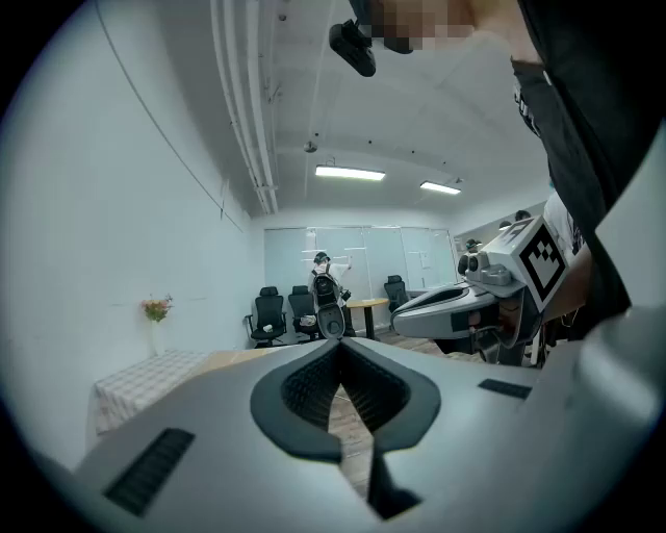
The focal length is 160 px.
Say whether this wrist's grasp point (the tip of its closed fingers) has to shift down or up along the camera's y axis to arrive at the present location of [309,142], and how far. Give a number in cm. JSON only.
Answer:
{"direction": "up", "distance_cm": 160.4}

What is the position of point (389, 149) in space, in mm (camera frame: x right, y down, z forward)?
(1129, -2382, 2719)

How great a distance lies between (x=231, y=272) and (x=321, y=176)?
2764 millimetres

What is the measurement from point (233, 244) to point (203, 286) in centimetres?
99.4

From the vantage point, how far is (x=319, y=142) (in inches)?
93.72

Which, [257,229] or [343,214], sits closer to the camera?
[257,229]

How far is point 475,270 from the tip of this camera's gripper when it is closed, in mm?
176

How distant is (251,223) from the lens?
115.53 inches

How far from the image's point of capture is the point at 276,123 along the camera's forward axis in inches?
75.57

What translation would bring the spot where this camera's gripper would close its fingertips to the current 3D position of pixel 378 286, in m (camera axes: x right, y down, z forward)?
(0.945, 0.423, 3.252)

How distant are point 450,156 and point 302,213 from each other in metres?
3.765

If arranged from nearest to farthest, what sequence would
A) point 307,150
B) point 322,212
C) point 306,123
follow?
point 307,150 < point 306,123 < point 322,212

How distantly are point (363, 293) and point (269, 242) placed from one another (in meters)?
2.212

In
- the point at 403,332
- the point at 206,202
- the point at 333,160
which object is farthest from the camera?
the point at 333,160

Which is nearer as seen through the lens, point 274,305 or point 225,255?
point 225,255

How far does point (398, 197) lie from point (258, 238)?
363.3 centimetres

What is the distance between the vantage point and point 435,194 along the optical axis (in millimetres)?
4303

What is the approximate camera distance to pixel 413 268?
3.703 m

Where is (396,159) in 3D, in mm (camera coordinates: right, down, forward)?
(1255, -2127, 2715)

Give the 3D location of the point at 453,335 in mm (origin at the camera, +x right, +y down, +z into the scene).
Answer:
(108, 65, 117)

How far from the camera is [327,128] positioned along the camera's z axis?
2213mm

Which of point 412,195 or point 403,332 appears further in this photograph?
point 412,195

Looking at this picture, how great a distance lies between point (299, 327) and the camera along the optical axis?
8.195ft

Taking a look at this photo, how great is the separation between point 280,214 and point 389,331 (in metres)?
3.304

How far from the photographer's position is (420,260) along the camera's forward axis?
149.83 inches

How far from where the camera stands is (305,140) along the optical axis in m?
2.297

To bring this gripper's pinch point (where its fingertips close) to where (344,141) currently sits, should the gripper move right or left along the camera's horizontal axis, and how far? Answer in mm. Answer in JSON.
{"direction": "right", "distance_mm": 184}
